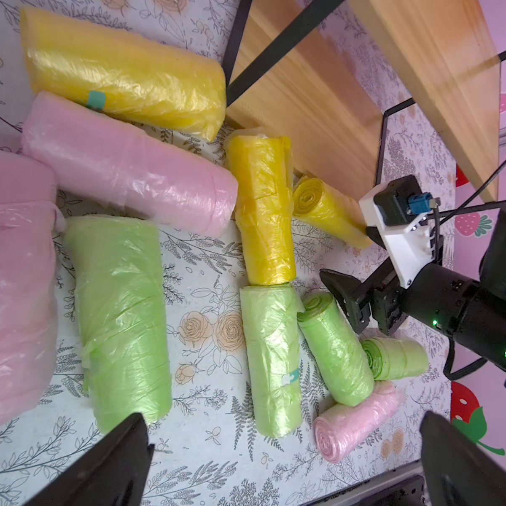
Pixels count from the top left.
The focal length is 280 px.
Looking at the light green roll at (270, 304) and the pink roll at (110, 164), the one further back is the light green roll.
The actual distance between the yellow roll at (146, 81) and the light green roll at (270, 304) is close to 19.5 centimetres.
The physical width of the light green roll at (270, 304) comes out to 5.0 centimetres.
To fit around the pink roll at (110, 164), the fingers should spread 5.5 centimetres.
